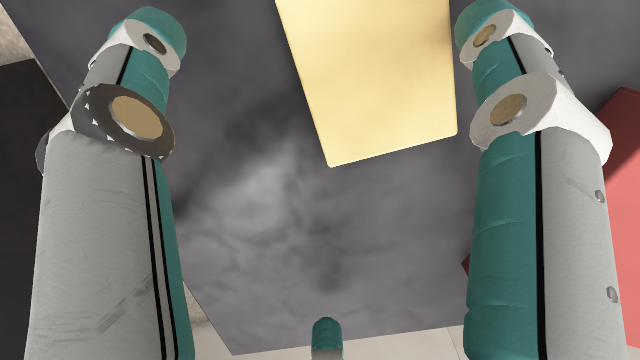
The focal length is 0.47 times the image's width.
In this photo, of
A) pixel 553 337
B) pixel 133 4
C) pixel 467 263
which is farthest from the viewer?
pixel 467 263

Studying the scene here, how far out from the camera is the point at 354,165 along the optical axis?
158 millimetres

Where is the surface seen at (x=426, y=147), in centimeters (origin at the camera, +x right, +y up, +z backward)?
(5.3, 1.6, -15.3)

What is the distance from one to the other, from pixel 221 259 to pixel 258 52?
0.410 feet

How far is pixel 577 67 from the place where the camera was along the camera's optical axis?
134 mm

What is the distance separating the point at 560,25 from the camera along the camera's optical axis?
125 millimetres

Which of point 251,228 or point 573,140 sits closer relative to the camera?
point 573,140

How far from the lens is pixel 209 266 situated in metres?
0.20

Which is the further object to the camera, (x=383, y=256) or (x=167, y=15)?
(x=383, y=256)

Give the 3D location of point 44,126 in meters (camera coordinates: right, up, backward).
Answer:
(-0.568, 0.110, -0.639)

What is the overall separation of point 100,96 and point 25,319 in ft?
2.37

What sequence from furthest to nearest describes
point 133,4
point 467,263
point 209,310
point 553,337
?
point 209,310 > point 467,263 > point 133,4 > point 553,337

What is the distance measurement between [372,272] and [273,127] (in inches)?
4.48

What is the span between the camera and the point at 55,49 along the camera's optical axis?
128 mm

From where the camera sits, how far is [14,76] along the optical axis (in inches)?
23.54

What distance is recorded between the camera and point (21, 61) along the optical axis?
24.30 inches

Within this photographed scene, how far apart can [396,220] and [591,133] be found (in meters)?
0.12

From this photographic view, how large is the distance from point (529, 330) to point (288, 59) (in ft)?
0.40

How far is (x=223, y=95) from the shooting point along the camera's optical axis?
0.14 m

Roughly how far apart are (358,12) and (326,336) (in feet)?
0.53

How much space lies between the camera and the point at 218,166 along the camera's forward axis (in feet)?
0.52

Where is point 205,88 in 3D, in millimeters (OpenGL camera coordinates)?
(-51, 41, -137)

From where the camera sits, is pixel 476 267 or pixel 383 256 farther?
pixel 383 256
